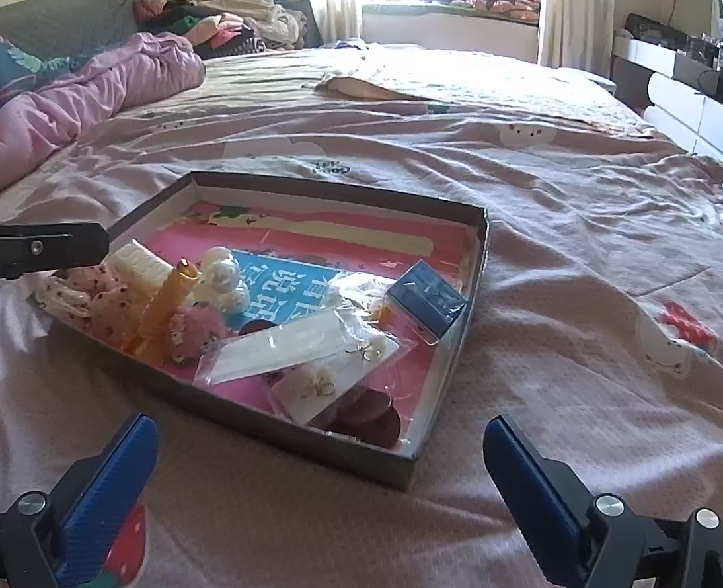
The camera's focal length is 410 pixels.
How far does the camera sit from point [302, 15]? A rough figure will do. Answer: Around 2.14m
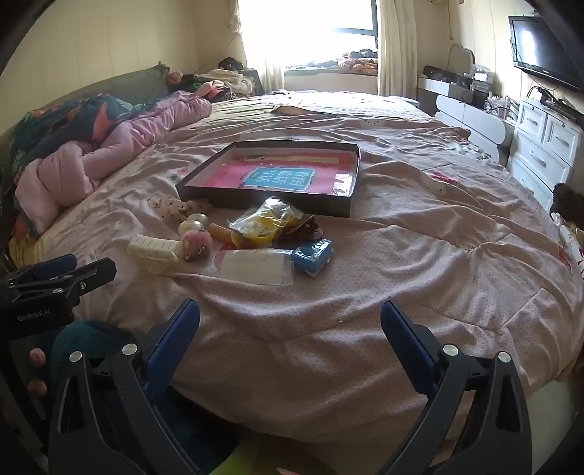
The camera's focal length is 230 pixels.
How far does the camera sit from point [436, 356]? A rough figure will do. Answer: Around 0.06m
